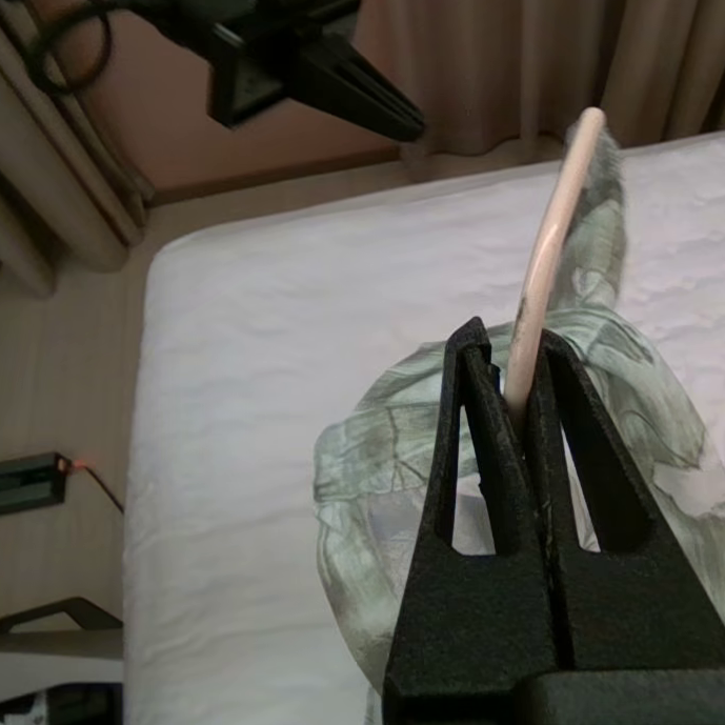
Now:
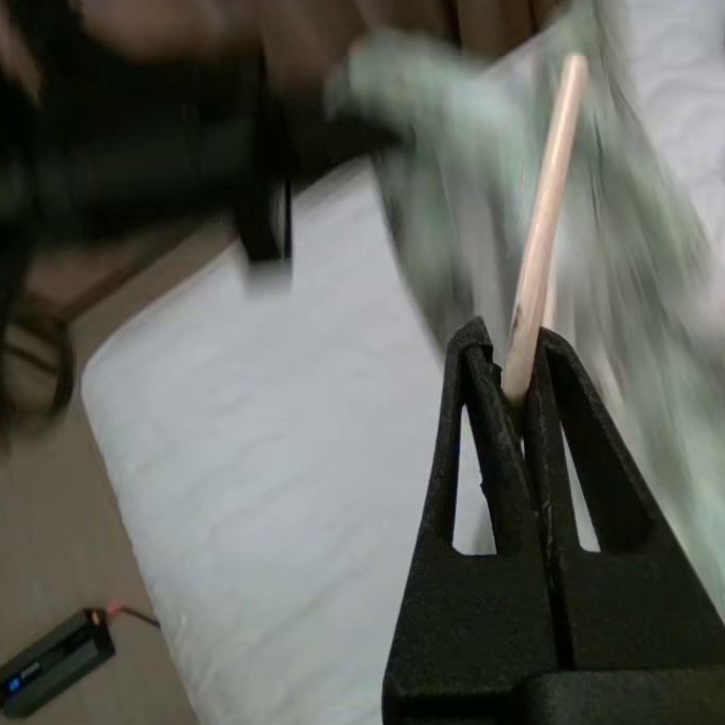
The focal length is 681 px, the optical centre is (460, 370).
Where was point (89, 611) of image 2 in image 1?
[59, 457]
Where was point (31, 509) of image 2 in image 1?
[49, 348]
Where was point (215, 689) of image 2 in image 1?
[149, 554]
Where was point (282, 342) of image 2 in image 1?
[333, 299]
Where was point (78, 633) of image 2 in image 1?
[40, 471]
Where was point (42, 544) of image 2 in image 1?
[45, 382]
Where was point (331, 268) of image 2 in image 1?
[401, 258]
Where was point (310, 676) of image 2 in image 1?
[233, 578]
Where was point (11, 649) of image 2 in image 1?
out of view
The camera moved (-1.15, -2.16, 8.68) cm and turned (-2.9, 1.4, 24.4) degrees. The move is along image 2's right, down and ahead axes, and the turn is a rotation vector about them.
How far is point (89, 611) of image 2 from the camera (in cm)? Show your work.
Match in image 1: (59, 457)
Lens distortion: small
With the camera's turn undone = (59, 457) rotated by (2.9, -1.4, -24.4) degrees = (107, 586)
Parallax in y = 586 − 611 = -25 px
Pixels from centre = 586 − 370 = 216 px
Depth = (focal length × move down − pixels from centre × move ahead) ÷ parallax = (681 × (-2.16) − 216 × 8.68) ÷ (-25) = (-1470.96 − 1874.88) ÷ (-25) = -3345.84 ÷ (-25) = 133.8 cm
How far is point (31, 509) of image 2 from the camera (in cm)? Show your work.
Match in image 1: (49, 348)
Lens distortion: small
With the camera's turn undone = (49, 348) rotated by (2.9, -1.4, -24.4) degrees = (49, 491)
Parallax in x = 49 − 31 = 18 px
Pixels from centre = 49 − 460 = -411 px
Depth = (focal length × move right − pixels from centre × move ahead) ÷ parallax = (681 × (-1.15) − (-411) × 8.68) ÷ 18 = (-783.15 − (-3567.48)) ÷ 18 = 2784.33 ÷ 18 = 154.7 cm
